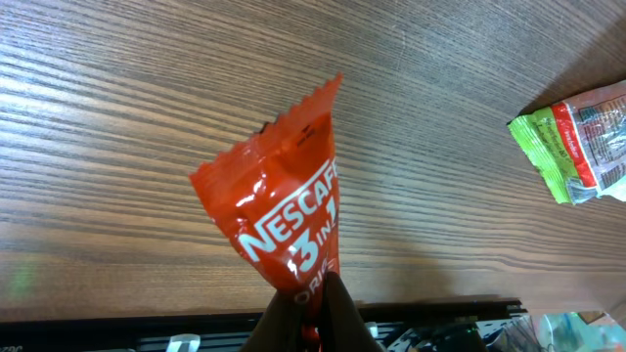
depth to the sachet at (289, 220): 0.067 m
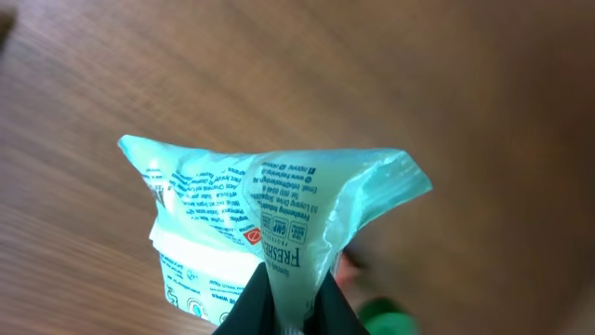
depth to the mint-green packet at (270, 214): 0.083 m
